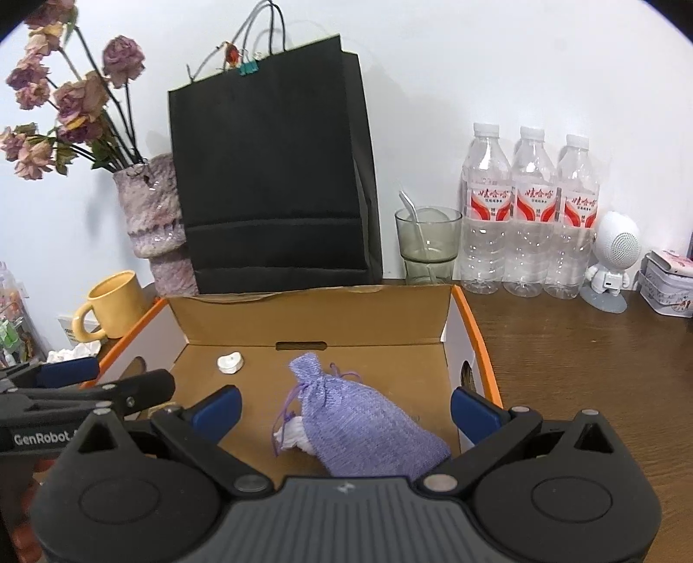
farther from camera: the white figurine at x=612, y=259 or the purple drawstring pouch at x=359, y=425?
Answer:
The white figurine.
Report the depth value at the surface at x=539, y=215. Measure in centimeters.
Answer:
33.3 centimeters.
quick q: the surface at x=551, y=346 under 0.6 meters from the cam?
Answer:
Yes.
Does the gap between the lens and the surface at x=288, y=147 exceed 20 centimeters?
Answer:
Yes.
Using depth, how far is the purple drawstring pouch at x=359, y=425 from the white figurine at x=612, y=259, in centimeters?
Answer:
39.4 centimeters.
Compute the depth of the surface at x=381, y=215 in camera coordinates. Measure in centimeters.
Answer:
44.2 centimeters.
